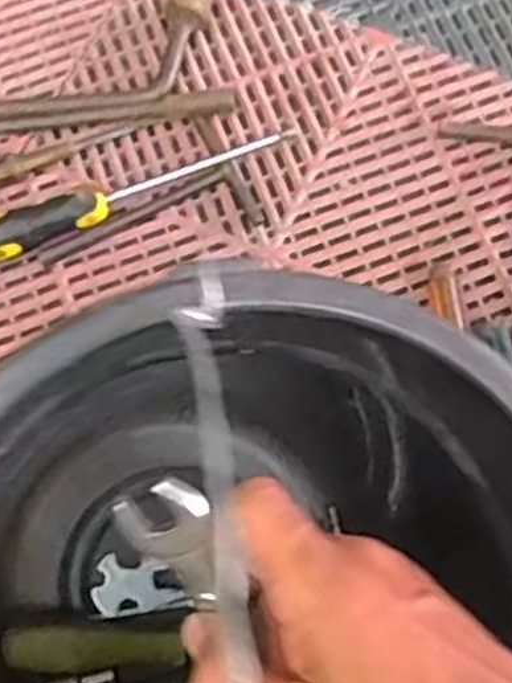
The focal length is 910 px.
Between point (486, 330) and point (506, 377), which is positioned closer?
point (506, 377)

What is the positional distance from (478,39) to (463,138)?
0.288 feet

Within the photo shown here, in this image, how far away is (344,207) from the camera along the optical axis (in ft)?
2.112

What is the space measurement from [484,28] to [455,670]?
54.9 centimetres

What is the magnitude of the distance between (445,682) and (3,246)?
0.448 m

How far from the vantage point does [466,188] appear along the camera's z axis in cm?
64.2

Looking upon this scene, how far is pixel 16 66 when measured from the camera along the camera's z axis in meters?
0.706

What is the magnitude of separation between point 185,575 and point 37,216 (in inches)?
14.48

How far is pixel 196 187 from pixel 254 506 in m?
0.390

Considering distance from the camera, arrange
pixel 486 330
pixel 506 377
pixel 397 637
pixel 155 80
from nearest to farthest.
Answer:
pixel 397 637, pixel 506 377, pixel 486 330, pixel 155 80

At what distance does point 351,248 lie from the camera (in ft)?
2.067

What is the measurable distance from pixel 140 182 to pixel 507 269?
264 mm

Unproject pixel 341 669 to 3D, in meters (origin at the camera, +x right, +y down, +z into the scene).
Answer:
(0.026, 0.101, 0.272)

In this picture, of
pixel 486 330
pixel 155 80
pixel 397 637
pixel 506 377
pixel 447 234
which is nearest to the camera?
pixel 397 637

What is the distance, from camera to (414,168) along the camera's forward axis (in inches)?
25.64

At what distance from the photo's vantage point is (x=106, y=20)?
0.719m

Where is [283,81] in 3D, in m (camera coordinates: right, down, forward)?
(0.021, -0.192, 0.685)

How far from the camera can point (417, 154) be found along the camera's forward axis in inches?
25.83

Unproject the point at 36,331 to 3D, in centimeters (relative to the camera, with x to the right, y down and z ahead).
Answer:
(-14.9, -0.6, 62.1)

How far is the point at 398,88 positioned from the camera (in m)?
0.674

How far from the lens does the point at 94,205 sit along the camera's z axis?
0.628m

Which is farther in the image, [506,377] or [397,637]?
[506,377]

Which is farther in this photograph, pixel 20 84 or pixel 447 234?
pixel 20 84
